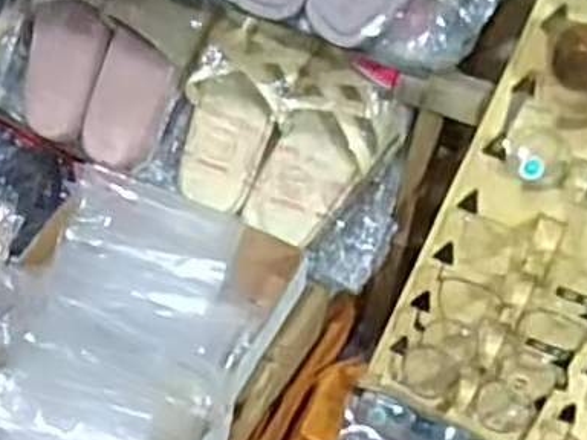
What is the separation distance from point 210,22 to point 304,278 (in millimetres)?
263

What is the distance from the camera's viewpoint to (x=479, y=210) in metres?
0.79

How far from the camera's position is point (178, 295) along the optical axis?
2.367 ft

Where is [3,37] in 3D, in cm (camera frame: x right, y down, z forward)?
(-31.2, -19.9, 89.7)

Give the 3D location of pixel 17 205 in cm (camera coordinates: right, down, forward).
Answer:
(-28.1, -1.5, 84.9)

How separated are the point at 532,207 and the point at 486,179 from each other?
4.3 cm

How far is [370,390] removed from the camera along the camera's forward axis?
0.88m

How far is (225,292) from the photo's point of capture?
2.491 feet

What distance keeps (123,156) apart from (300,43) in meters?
0.22

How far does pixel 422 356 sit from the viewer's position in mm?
854

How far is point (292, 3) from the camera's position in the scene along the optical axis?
0.69 metres

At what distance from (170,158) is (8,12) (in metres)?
0.24

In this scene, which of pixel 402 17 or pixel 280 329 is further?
pixel 280 329

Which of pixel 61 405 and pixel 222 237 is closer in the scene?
pixel 61 405

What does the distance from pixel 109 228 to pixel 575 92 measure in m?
0.39

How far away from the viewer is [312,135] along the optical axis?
2.729 ft

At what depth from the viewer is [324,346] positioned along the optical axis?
908 mm

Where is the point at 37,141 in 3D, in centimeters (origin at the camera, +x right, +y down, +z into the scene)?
(-27.9, -8.7, 91.2)

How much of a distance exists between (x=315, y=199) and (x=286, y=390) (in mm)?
187

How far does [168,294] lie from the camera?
2.365 ft
